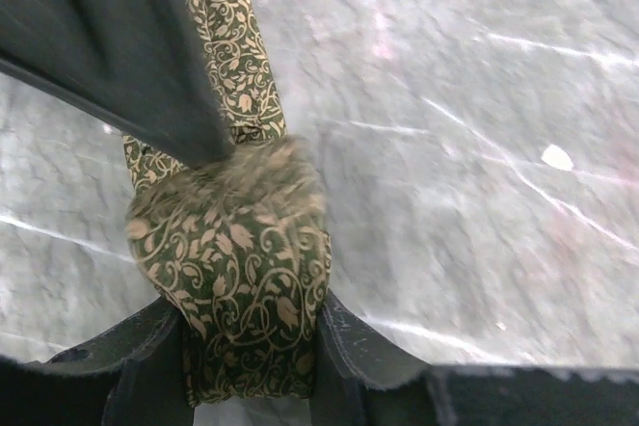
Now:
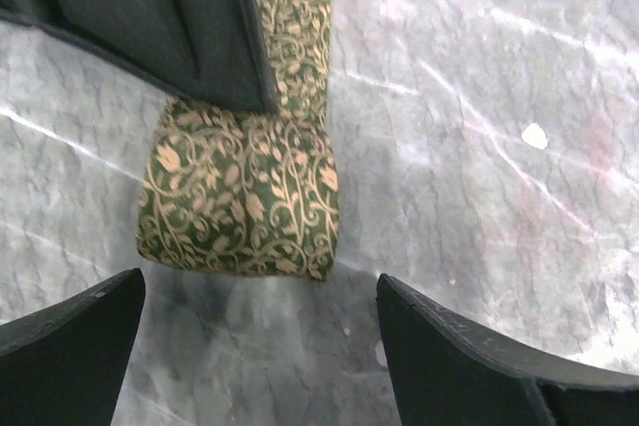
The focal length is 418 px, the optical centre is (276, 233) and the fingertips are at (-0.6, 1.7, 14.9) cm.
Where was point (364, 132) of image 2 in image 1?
[381, 182]
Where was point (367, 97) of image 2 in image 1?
[377, 145]
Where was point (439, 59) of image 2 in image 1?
[444, 93]
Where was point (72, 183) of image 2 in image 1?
[88, 284]
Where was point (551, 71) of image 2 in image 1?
[561, 87]
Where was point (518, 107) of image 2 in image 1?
[533, 130]
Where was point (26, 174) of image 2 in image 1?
[38, 282]
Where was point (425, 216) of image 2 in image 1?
[460, 261]
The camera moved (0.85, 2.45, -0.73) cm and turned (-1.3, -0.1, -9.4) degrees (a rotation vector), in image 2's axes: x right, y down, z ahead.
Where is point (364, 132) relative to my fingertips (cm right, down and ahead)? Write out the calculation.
Same point in image 1: (381, 182)
Lens distortion: small
Corrected for the turn = (381, 182) rotated by (1.3, 0.1, 9.4) degrees = (390, 190)
Disparity in y = 190 - 132 = 58 px
Pixels from centre = 190 - 233 = -43 px
Depth = (focal length * move down - pixels from centre * move ahead) / disparity = (418 * 2.45 - (-43) * (-0.73)) / 58 = (1024.1 - 31.39) / 58 = 992.71 / 58 = 17.1 cm
Right of the camera = (x - centre x) * depth / focal length = (364 - 276) * 17.1 / 418 = 3.6 cm
Down from the camera = (y - centre y) * depth / focal length = (132 - 233) * 17.1 / 418 = -4.1 cm
From the fingertips = (right, down, depth) - fingertips = (3.6, -4.1, 17.1) - (-0.6, 1.7, 14.9) = (4.2, -5.8, 2.2) cm
Is that point where the fingertips would close? no
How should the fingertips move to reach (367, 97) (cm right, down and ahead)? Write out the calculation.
Same point in image 1: (377, 145)
Lens distortion: small
Corrected for the turn = (377, 145) rotated by (1.3, 0.1, 9.4) degrees = (392, 153)
Disparity in y = 153 - 97 = 56 px
Pixels from centre = 153 - 233 = -80 px
Depth = (focal length * move down - pixels from centre * move ahead) / disparity = (418 * 2.45 - (-80) * (-0.73)) / 56 = (1024.1 - 58.4) / 56 = 965.7 / 56 = 17.2 cm
Right of the camera = (x - centre x) * depth / focal length = (367 - 276) * 17.2 / 418 = 3.7 cm
Down from the camera = (y - centre y) * depth / focal length = (97 - 233) * 17.2 / 418 = -5.6 cm
From the fingertips = (right, down, depth) - fingertips = (3.7, -5.6, 17.2) - (-0.6, 1.7, 14.9) = (4.3, -7.3, 2.3) cm
Is that point where the fingertips would close? no
